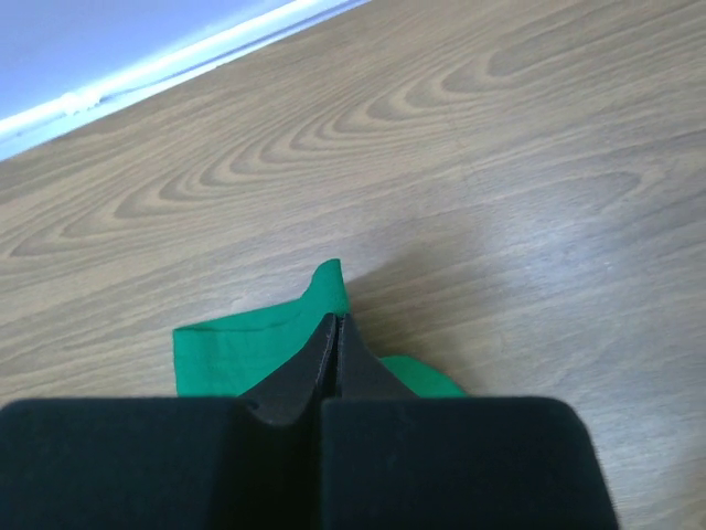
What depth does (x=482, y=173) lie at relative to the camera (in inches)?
8.73

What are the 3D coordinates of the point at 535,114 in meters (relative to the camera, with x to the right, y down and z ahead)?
(0.090, -0.077, 0.216)

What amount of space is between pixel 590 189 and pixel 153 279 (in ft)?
0.83

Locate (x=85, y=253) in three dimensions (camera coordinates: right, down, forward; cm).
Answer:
(-17.7, -0.9, 28.1)

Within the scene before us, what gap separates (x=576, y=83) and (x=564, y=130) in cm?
2.4

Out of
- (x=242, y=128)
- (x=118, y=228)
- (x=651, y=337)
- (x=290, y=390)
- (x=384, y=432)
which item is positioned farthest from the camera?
(x=118, y=228)

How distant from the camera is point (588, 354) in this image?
20.9 cm

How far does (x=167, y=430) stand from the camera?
32 millimetres

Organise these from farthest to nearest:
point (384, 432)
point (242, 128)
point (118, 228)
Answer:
point (118, 228) → point (242, 128) → point (384, 432)

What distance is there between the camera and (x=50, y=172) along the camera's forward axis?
28.9cm

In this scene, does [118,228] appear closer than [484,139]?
No

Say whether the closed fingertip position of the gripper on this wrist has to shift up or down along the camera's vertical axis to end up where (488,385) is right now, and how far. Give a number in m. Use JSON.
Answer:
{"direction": "down", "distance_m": 0.041}

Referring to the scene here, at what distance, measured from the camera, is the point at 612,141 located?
0.21m

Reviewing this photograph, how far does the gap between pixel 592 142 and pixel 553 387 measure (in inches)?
4.77

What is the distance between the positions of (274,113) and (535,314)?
0.18 metres

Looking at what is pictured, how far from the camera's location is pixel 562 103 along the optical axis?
0.698 feet

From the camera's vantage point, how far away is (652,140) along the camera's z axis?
20.3 cm

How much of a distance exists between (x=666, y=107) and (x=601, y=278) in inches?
3.37

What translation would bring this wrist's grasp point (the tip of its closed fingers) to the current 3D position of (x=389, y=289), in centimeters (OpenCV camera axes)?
(2.4, -0.8, 8.4)

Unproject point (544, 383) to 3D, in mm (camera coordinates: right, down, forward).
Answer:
(94, 58, 214)

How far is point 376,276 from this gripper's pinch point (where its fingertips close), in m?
0.09

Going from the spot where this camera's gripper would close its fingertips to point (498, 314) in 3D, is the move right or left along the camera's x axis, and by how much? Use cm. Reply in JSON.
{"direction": "right", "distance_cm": 7.8}

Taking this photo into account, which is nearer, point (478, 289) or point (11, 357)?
point (478, 289)

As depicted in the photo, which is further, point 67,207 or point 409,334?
point 67,207

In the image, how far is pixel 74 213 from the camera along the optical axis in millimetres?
284

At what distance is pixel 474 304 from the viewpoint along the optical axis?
8.75 inches

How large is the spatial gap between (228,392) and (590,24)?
0.27m
